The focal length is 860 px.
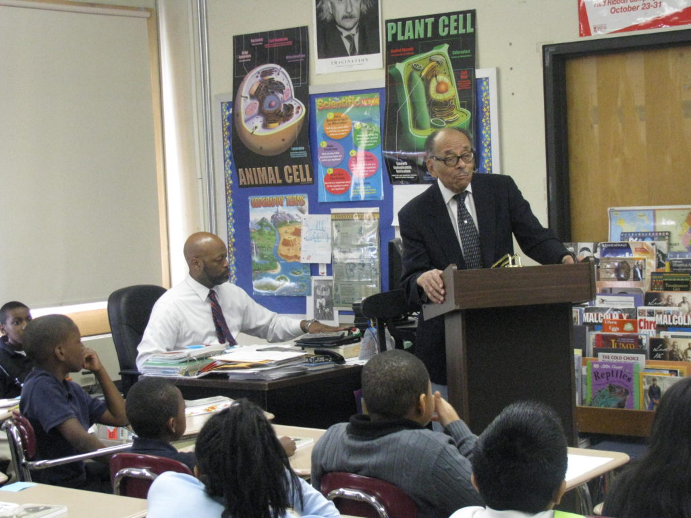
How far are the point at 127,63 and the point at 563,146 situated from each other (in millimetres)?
2897

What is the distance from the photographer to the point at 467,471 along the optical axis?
1.92m

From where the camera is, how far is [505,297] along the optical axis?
233 centimetres

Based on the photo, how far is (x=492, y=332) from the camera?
2.53m

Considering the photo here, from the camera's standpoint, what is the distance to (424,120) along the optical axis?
471 centimetres

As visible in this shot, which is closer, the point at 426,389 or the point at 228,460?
the point at 228,460

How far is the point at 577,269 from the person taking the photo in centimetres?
240

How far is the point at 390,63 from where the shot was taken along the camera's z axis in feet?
15.8

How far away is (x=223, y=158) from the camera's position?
5461 millimetres

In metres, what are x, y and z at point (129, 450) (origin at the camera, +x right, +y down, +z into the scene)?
(-0.64, 0.57, 2.56)

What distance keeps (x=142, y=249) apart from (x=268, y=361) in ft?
8.19

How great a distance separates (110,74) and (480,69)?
244 cm

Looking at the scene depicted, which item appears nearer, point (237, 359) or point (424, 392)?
point (424, 392)

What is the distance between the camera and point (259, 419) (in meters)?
1.71

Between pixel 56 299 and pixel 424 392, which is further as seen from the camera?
pixel 56 299

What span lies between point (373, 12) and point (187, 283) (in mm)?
1896

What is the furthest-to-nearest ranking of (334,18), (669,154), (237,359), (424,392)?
(334,18), (669,154), (237,359), (424,392)

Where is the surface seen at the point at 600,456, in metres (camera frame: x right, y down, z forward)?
(0.69, 0.53, 2.32)

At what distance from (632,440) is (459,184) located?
196 centimetres

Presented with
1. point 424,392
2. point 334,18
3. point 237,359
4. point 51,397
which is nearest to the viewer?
point 424,392

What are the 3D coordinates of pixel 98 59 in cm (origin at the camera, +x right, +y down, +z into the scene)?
(-157, -127, 547)

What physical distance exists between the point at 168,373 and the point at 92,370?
1.12 feet

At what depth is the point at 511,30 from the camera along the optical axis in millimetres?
4477
